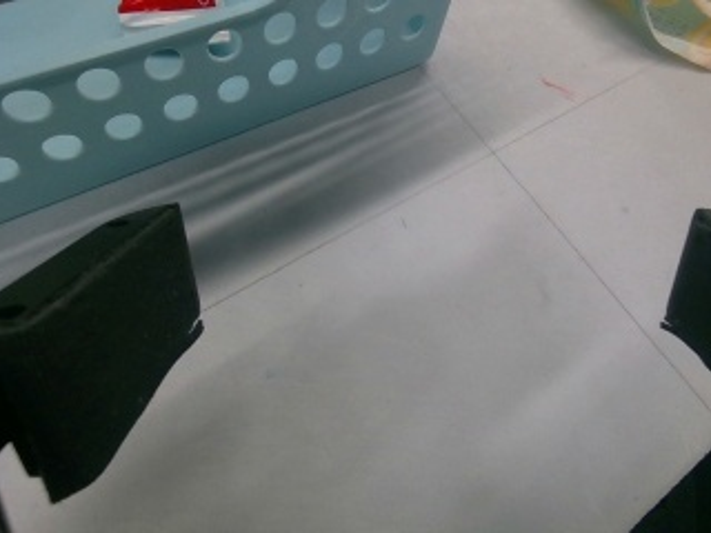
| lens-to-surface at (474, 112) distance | 168 mm |
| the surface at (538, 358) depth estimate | 133 mm |
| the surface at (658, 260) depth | 148 mm |
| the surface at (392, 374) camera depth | 130 mm |
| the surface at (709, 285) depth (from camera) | 71 mm |
